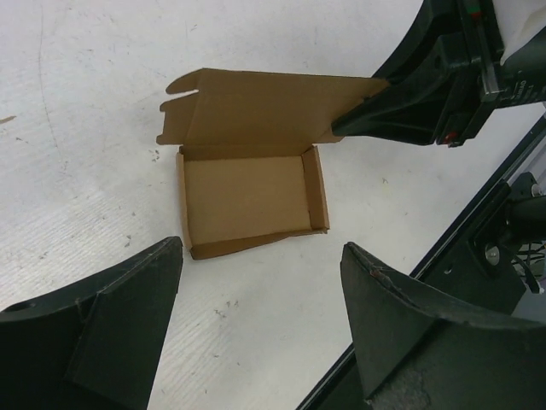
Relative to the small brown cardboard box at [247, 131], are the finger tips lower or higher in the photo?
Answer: Lower.
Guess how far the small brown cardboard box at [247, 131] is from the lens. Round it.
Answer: Approx. 11 in.
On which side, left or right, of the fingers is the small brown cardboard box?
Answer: Left.
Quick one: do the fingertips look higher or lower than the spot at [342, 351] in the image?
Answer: Higher.
